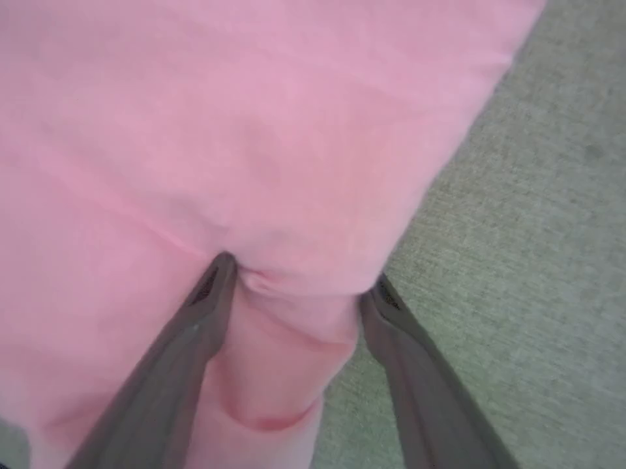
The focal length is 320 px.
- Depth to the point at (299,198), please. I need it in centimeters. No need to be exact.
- 9 cm
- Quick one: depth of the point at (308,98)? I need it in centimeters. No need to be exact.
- 9 cm
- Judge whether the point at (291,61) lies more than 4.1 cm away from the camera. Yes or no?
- Yes
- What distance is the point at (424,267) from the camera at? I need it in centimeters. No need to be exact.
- 10 cm
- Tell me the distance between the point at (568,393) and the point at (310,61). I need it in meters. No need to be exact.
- 0.12 m
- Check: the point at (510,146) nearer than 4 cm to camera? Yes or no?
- No
